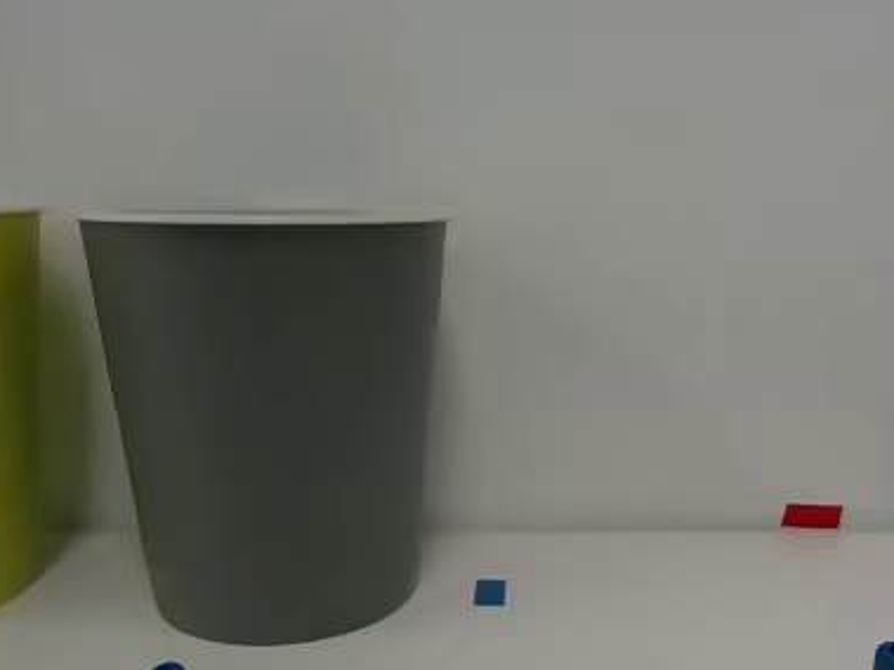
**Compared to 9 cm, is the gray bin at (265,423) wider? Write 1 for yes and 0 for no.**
1

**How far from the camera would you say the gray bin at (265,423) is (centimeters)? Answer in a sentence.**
Along the camera's viewing axis, the gray bin at (265,423) is 46.7 cm out.

